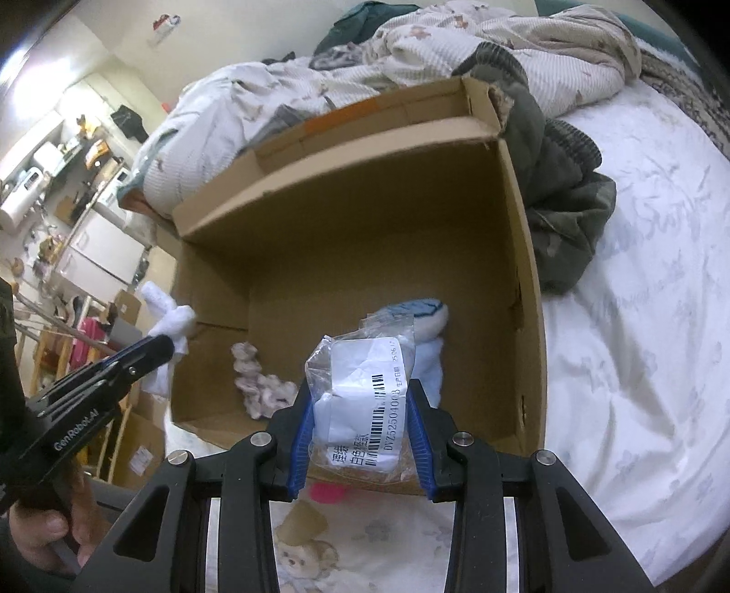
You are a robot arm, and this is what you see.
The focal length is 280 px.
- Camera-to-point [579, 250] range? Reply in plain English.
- That's 17 centimeters.
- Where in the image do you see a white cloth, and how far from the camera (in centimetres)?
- [167, 324], 16 centimeters
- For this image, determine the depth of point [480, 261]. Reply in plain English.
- 21 centimeters from the camera.
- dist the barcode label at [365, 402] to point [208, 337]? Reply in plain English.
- Just about 22 centimeters.
